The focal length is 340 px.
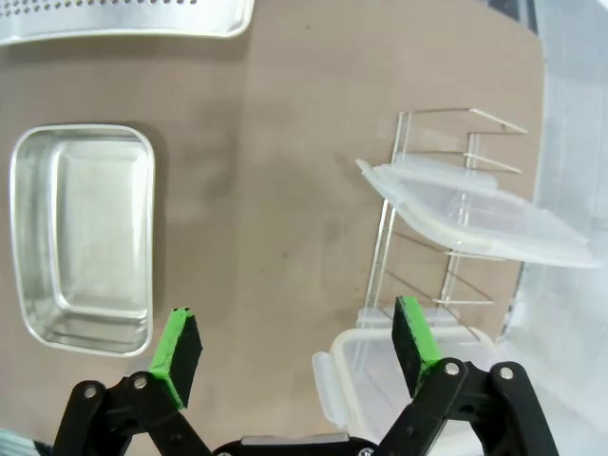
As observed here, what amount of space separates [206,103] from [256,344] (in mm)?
229

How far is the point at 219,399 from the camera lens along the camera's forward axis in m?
0.320

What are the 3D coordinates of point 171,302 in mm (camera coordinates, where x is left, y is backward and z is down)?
(125, -297, 63)

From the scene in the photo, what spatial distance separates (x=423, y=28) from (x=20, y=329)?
0.542 m

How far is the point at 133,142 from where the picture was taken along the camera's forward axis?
27.1 cm

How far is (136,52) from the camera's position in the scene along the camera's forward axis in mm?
256

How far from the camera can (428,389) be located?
83 mm

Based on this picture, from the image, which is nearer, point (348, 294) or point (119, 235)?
point (119, 235)

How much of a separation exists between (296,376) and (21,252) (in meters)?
0.300

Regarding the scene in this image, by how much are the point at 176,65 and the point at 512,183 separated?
1.291ft

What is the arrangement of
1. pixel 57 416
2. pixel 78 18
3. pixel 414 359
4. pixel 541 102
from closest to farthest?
pixel 414 359
pixel 78 18
pixel 57 416
pixel 541 102

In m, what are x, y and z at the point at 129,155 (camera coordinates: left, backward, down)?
(0.157, -0.272, -0.069)

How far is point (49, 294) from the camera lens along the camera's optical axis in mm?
270

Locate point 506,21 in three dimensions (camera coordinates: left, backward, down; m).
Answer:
(-0.262, -0.338, -0.280)

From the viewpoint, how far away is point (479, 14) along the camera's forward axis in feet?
1.076

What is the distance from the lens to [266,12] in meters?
0.277

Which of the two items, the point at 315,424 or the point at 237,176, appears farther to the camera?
the point at 315,424

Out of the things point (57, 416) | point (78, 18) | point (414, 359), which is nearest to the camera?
point (414, 359)

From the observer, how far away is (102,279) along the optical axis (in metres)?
0.282

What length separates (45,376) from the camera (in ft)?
0.907

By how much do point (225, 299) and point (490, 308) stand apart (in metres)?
0.319

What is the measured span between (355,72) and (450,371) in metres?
0.292

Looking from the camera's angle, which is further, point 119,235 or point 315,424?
point 315,424
